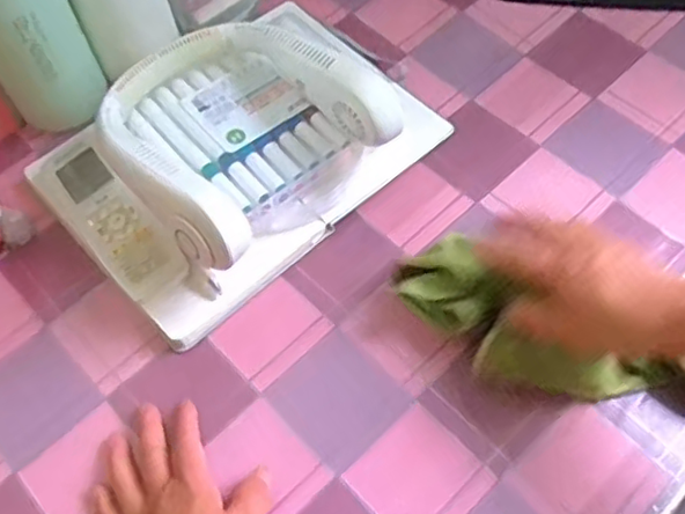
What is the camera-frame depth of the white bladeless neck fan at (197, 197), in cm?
53.6
